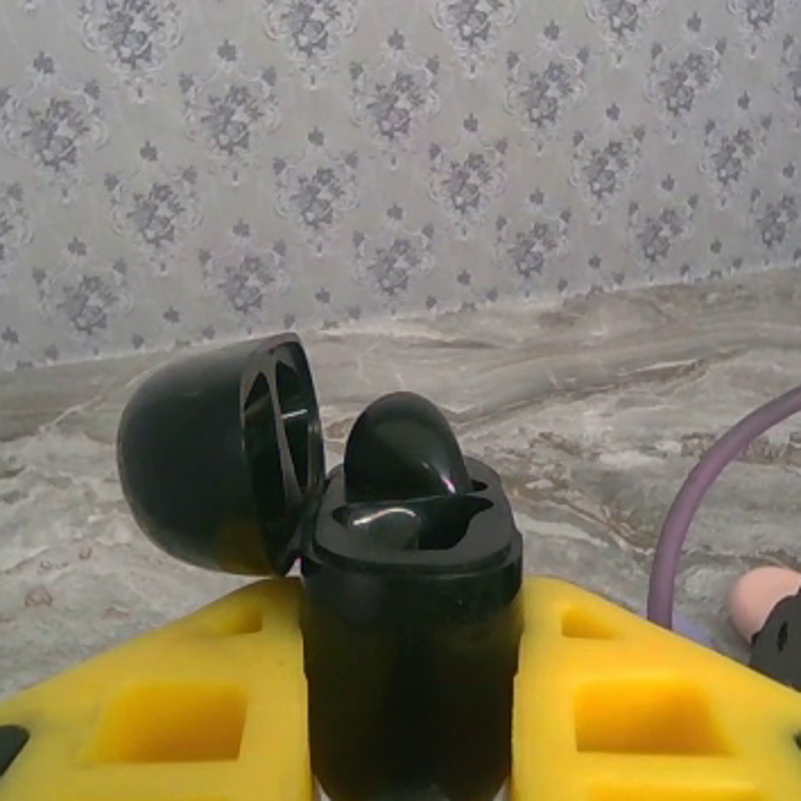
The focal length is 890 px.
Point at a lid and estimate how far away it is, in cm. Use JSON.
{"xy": [220, 440], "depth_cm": 7.6}
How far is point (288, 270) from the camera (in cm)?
68.0
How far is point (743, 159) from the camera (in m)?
0.74
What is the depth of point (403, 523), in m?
0.08
